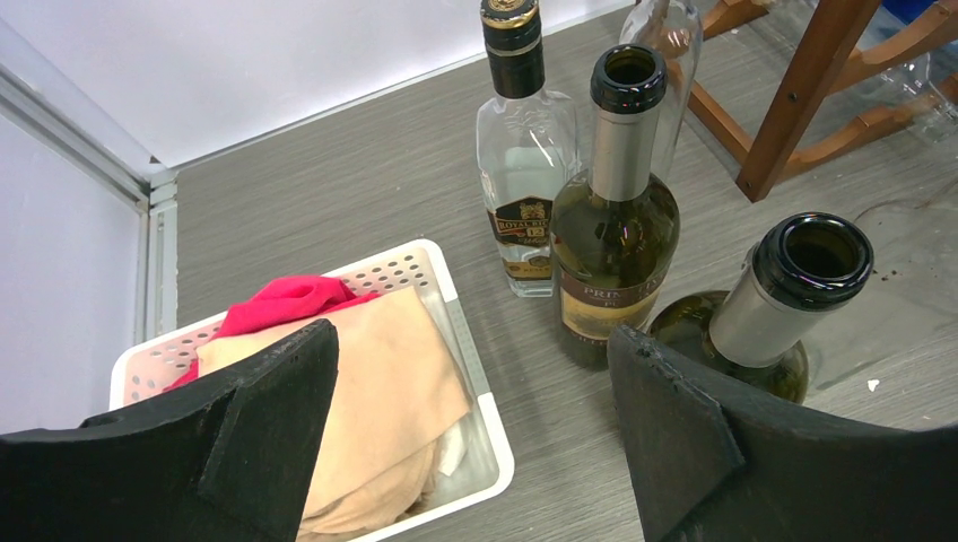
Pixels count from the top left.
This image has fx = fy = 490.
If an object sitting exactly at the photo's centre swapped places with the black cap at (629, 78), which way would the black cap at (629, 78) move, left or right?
left
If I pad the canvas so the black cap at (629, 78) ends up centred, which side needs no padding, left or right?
left
